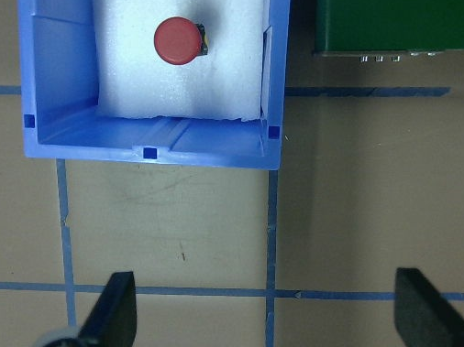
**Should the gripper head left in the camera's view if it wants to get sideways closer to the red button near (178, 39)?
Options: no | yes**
yes

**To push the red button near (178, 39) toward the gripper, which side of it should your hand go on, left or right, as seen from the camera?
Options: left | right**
left

